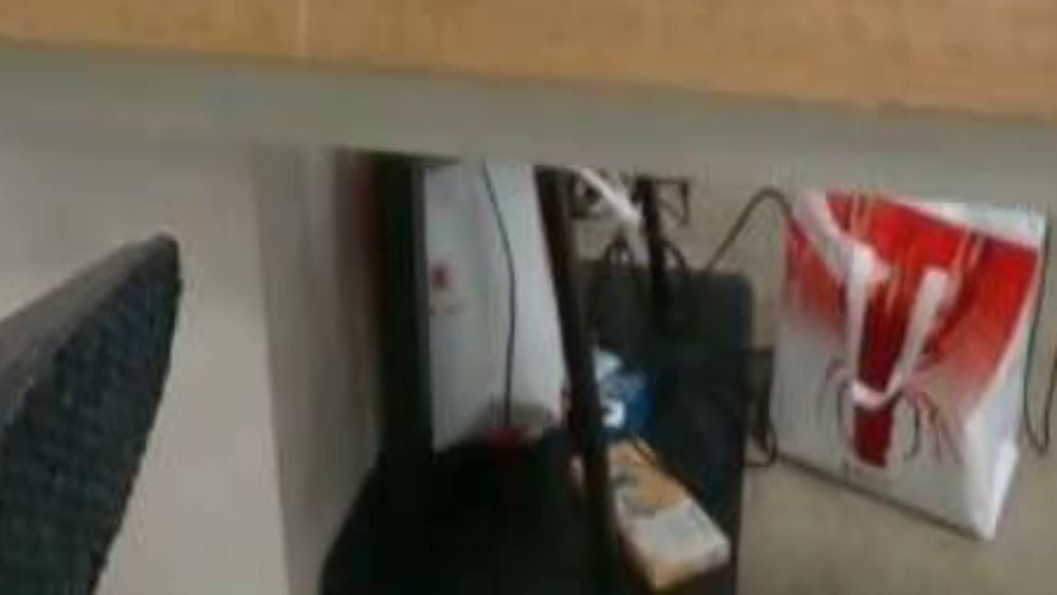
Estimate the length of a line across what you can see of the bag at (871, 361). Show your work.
Real size ≈ 27.9 cm
Edge pixels: (776, 352), (1022, 376)
Apparent size = √((1022 − 776)² + (376 − 352)²) = 247 px
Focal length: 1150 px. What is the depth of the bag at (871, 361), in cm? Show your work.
Distance = focal length × real size ÷ apparent size = 1150 × 27.9 ÷ 247 = 129.9 cm
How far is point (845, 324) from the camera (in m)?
1.331
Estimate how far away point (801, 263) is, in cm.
136.9
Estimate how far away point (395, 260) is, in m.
1.089
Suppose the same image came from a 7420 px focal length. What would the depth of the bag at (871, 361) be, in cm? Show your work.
Distance = focal length × real size ÷ apparent size = 7420 × 27.9 ÷ 247 = 838.1 cm
